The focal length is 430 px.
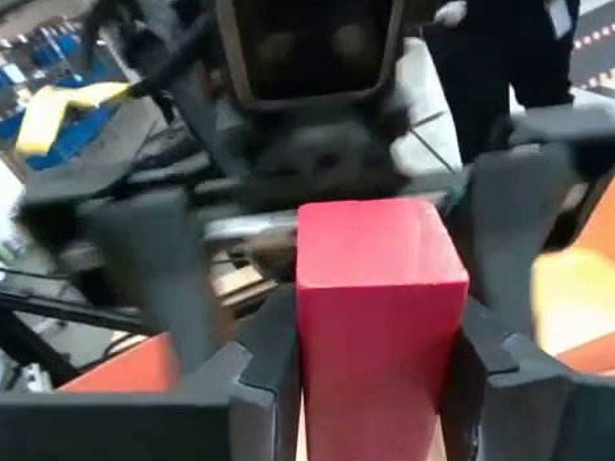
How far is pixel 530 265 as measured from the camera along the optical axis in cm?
11.5

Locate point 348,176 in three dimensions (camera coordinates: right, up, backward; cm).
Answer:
(1.3, 1.7, -13.5)

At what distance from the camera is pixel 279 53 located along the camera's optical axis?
0.378ft

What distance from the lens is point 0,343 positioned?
0.52 m

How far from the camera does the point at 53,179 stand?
12.8 cm

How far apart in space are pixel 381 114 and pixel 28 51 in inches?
222.72

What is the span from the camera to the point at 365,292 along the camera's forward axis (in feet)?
0.25

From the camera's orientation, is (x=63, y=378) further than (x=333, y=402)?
Yes

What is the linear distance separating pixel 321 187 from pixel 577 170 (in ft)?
0.26

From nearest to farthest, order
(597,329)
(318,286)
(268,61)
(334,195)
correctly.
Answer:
(318,286) < (268,61) < (334,195) < (597,329)

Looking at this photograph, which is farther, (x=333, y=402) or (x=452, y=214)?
(x=452, y=214)

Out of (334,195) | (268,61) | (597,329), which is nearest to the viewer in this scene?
(268,61)

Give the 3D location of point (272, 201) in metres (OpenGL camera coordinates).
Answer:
(-0.011, 0.009, -0.136)

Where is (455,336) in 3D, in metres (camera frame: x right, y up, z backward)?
(0.027, -0.020, -0.078)

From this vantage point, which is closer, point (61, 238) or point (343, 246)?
point (343, 246)

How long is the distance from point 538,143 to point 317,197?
0.07 metres

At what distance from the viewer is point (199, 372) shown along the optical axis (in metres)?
0.07

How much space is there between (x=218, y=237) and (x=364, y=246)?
0.06 metres

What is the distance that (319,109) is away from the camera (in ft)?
0.43

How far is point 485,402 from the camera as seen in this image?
0.06 metres

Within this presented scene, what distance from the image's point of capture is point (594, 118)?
127mm

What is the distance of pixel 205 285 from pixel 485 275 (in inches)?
2.97

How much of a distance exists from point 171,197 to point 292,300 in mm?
49
